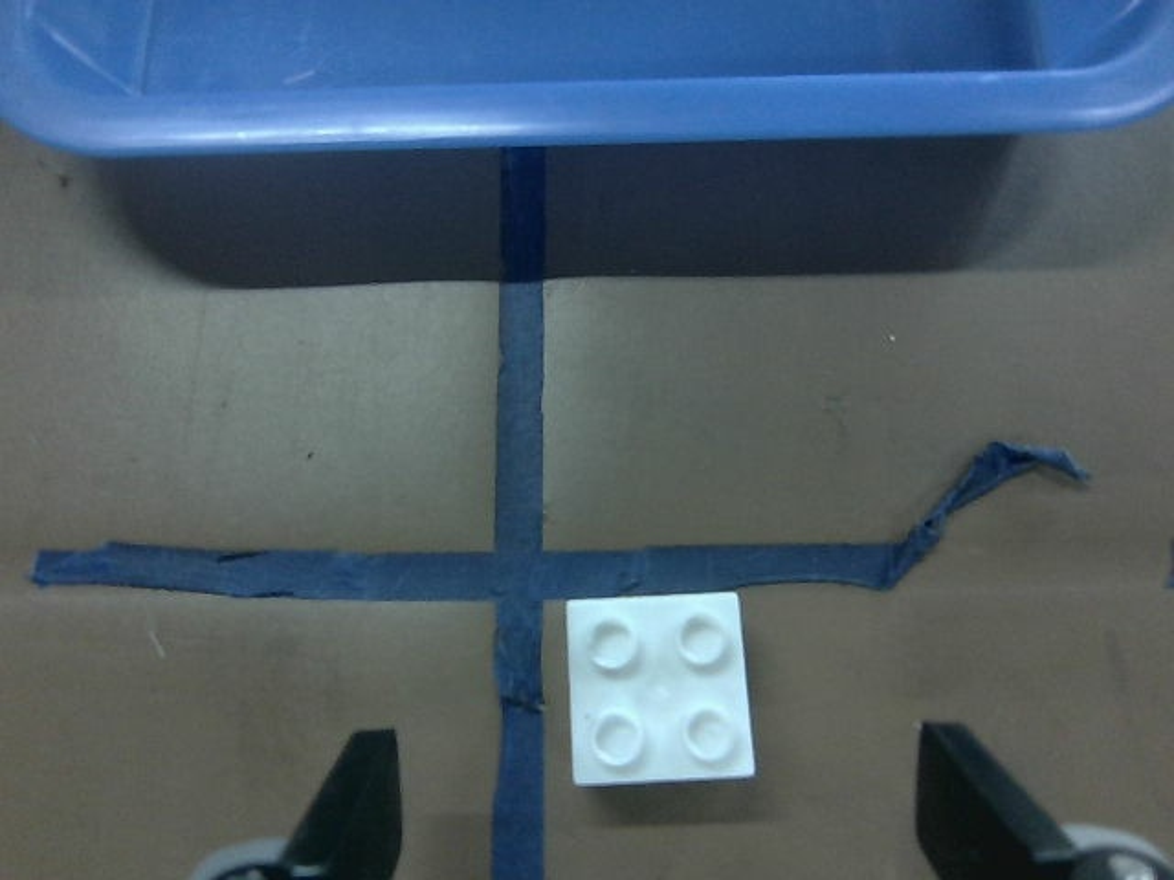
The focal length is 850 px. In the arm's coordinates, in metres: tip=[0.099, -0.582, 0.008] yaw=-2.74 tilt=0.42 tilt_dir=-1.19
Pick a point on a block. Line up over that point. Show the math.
Block: pixel (653, 660)
Where the gripper would land: (653, 747)
Error right in the image ≈ 0.000 m
Error up in the image ≈ 0.015 m
Image right, in the arm's axes = (cos(yaw), sin(yaw)) = (cos(-2.74), sin(-2.74)) = (-0.920, -0.391)
Image up, in the arm's axes = (-sin(yaw), cos(yaw)) = (0.391, -0.920)
Move = error right · image right + error up · image up = 0.000 · (-0.920, -0.391) + 0.015 · (0.391, -0.920) = (0.006, -0.014) m
Goal = tip + move = (0.099, -0.582) + (0.006, -0.014) = (0.105, -0.596) m
Distance to move = √(0.006² + (-0.014)²) = 0.015 m
Already lined up (within 0.02 m)? 0.015 < 0.02, so yes
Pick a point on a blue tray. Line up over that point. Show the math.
Blue tray: pixel (116, 77)
Where the gripper would land: (653, 747)
Error right in the image ≈ -0.121 m
Error up in the image ≈ 0.151 m
Image right, in the arm's axes = (cos(yaw), sin(yaw)) = (cos(-2.74), sin(-2.74)) = (-0.920, -0.391)
Image up, in the arm's axes = (-sin(yaw), cos(yaw)) = (0.391, -0.920)
Move = error right · image right + error up · image up = -0.121 · (-0.920, -0.391) + 0.151 · (0.391, -0.920) = (0.170, -0.092) m
Goal = tip + move = (0.099, -0.582) + (0.170, -0.092) = (0.269, -0.674) m
Distance to move = √(0.170² + (-0.092)²) = 0.193 m
Already lined up (within 0.02 m)? 0.193 ≥ 0.02, so no
